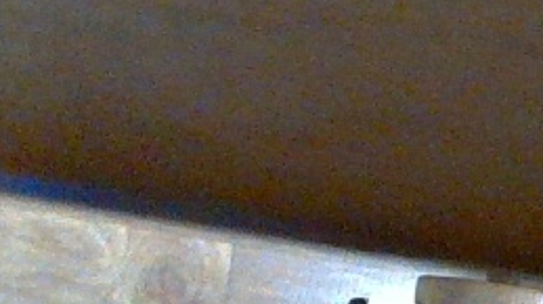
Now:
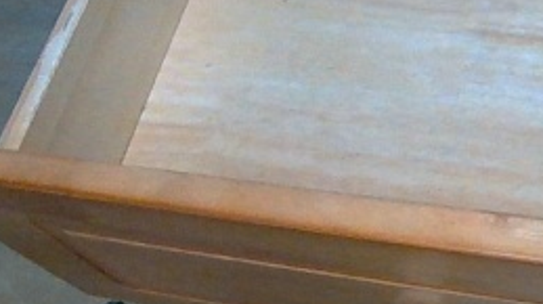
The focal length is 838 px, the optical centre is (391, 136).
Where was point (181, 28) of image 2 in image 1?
out of view
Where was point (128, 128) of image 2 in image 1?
out of view
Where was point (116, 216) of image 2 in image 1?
out of view
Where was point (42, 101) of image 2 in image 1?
out of view
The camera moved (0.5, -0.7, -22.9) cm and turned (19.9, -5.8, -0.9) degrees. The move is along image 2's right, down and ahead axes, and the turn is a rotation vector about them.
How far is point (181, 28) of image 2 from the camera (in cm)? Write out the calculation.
Match in image 1: out of view, so can't triangulate
Estimated depth ~ 43.4 cm
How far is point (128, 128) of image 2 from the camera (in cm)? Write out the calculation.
Match in image 1: out of view, so can't triangulate
Estimated depth ~ 40.4 cm
